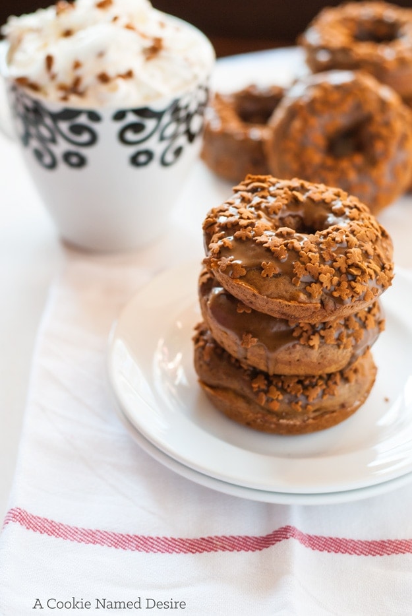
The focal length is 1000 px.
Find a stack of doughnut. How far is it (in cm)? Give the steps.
Position in the image: (291, 303)
Edges: (281, 432), (300, 181)
Size in the image = √((300 − 281)² + (432 − 181)²) = 252 px
Physical size ≈ 10.6 cm
Depth = focal length × physical size / size in the image = 1000 × 10.6 / 252 = 42.1 cm
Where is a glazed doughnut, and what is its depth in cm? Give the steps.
Position in the image: (298, 249)
Edges: (203, 225), (391, 273)
Size in the image = √((391 − 203)² + (273 − 225)²) = 194 px
Physical size ≈ 7.9 cm
Depth = focal length × physical size / size in the image = 1000 × 7.9 / 194 = 40.7 cm
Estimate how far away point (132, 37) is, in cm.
50.6
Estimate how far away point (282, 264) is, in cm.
40.1
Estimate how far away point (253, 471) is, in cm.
40.4
